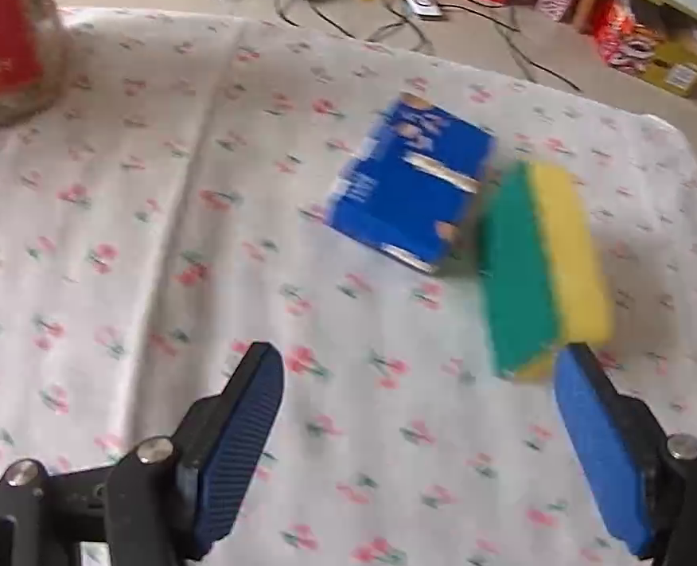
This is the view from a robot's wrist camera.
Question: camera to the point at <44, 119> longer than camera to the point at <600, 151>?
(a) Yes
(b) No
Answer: (b)

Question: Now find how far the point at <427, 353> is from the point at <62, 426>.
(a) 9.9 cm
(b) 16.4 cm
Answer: (b)

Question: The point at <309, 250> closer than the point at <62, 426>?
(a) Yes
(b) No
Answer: (b)

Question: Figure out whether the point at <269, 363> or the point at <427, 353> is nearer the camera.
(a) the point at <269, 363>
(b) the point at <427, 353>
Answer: (a)

